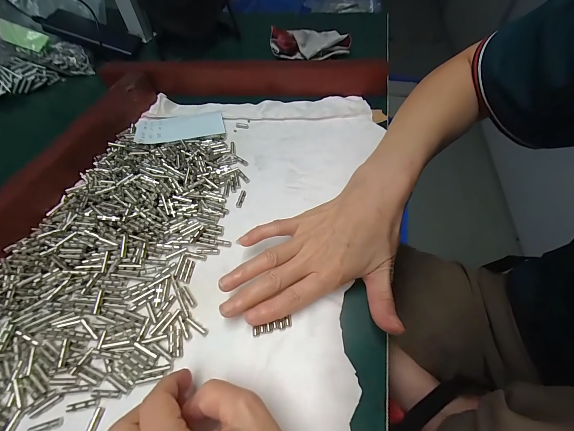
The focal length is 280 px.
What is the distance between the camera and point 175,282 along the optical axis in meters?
0.242

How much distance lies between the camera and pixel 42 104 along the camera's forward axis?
444mm

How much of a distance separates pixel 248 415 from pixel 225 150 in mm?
263

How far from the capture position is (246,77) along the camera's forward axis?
37.6cm

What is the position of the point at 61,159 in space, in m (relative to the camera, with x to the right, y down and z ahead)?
(-0.248, -0.062, 0.312)

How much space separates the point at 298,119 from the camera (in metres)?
0.359

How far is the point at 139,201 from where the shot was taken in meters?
0.285

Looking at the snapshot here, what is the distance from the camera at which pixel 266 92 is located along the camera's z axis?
0.403m

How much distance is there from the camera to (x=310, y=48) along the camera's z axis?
421mm

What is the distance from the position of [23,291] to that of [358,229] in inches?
11.13

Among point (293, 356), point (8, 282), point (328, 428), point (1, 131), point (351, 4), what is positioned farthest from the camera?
point (351, 4)

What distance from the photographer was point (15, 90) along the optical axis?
1.392 ft

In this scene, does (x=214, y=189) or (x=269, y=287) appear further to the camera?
(x=214, y=189)

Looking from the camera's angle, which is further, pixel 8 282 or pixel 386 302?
pixel 8 282

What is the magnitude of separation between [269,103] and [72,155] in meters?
0.240

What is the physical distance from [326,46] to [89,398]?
48.0 cm

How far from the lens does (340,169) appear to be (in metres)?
0.306

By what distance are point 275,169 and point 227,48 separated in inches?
14.24

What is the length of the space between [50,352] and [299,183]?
0.828 feet

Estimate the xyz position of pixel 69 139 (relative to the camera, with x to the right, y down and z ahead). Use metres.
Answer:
(-0.248, -0.086, 0.324)

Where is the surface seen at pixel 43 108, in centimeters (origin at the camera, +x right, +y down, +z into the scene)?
(-38.2, -16.8, 44.4)

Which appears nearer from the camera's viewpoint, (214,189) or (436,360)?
(214,189)

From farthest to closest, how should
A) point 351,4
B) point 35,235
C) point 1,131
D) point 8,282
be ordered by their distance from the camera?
point 351,4 > point 1,131 > point 35,235 > point 8,282
